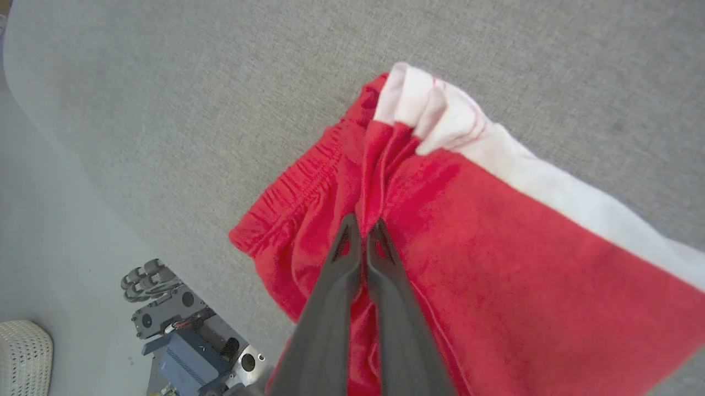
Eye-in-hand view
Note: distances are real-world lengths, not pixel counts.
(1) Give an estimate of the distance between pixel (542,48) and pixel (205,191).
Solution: about 20.8 cm
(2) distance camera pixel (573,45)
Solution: about 12.1 cm
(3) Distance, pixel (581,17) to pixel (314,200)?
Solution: about 15.0 cm
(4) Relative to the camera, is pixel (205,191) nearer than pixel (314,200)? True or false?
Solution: false
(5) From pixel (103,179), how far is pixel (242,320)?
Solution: about 17.6 cm
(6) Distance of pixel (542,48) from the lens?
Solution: about 12.5 cm
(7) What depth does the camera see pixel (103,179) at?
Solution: about 22.8 cm
